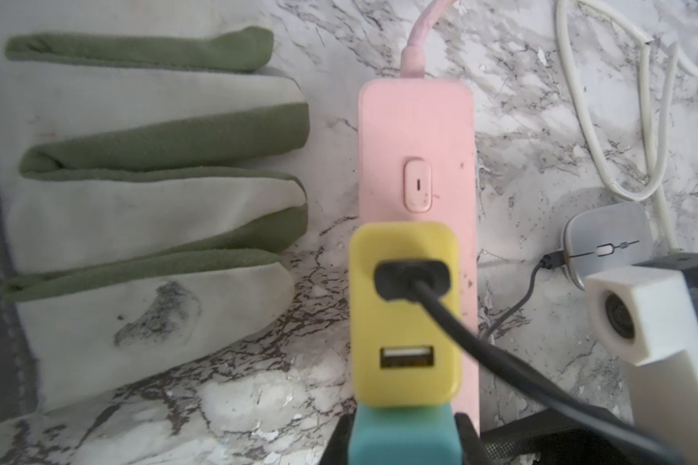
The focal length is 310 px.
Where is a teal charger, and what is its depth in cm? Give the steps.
Location: (404, 440)
Opposite edges: (347, 462), (462, 462)
Apparent span = 462 − 347 = 115 px
Real span ≈ 2.5 cm
Depth = focal length × real span ÷ apparent span = 310 × 2.5 ÷ 115 = 6.7 cm
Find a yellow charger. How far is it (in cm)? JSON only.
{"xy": [404, 315], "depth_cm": 6.9}
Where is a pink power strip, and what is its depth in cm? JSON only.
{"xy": [416, 139], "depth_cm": 11.0}
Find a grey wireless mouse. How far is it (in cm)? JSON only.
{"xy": [608, 243], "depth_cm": 22.0}
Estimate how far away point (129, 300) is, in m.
0.104
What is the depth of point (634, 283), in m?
0.103
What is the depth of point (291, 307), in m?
0.137
